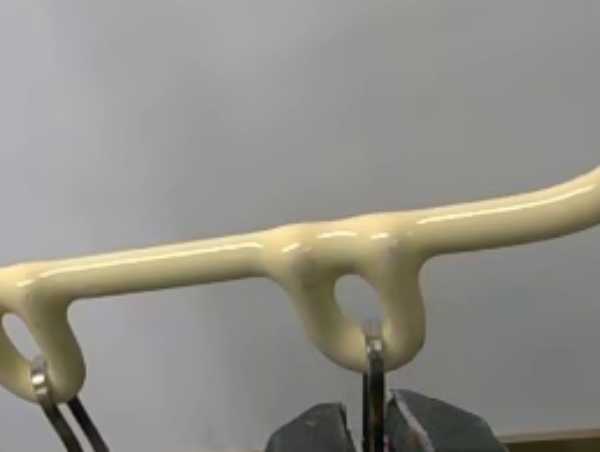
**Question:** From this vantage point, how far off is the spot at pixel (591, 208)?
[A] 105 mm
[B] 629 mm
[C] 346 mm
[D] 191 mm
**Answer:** A

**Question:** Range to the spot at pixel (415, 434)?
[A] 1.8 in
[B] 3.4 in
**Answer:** B

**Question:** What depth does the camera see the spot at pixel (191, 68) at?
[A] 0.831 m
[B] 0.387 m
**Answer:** A

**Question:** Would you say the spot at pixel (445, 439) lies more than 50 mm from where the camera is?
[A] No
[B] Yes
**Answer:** B

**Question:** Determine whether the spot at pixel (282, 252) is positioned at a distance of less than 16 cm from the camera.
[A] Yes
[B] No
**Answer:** A

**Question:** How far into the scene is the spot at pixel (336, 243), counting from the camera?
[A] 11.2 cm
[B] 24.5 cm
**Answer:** A

